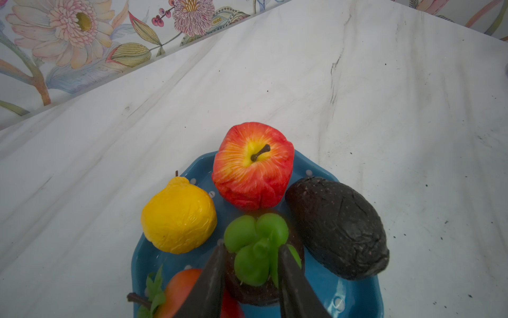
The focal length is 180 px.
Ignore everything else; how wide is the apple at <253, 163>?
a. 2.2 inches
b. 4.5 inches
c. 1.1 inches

a

